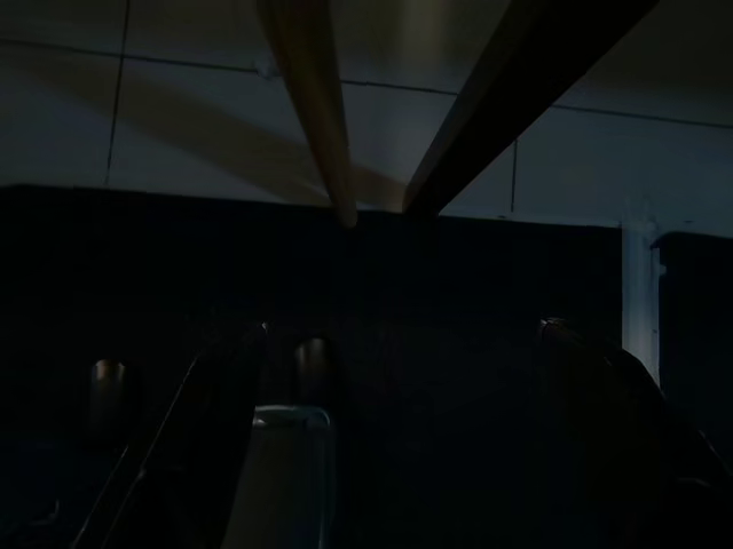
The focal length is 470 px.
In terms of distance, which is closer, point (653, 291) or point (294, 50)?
point (294, 50)

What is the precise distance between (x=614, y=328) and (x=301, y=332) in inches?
17.88

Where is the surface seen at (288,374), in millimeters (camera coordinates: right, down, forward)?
(-108, 146, 623)

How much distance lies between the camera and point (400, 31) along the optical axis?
0.686 m

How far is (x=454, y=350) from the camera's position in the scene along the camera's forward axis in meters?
0.643

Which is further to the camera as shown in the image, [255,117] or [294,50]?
[255,117]

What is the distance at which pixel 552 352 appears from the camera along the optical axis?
0.333 ft

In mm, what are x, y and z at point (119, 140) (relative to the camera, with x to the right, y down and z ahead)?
(-352, -182, 645)

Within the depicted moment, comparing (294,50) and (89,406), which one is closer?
(294,50)

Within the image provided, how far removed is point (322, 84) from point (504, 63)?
131 millimetres

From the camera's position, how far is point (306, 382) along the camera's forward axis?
617mm

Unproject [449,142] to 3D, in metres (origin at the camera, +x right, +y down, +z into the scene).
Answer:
(0.069, -0.106, 0.385)

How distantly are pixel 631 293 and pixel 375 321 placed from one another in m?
0.385

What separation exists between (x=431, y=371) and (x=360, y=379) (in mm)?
99

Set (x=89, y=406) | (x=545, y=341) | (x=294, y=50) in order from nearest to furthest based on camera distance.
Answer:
(x=545, y=341), (x=294, y=50), (x=89, y=406)

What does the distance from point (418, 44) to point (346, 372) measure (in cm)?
49.6

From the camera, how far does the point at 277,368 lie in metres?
0.622

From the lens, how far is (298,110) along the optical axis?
353mm

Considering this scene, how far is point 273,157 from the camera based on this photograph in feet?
2.141

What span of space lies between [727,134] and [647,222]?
0.678ft

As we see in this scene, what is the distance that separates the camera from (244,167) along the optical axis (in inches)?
25.57

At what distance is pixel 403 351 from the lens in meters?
0.637

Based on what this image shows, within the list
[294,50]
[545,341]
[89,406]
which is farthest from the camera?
[89,406]
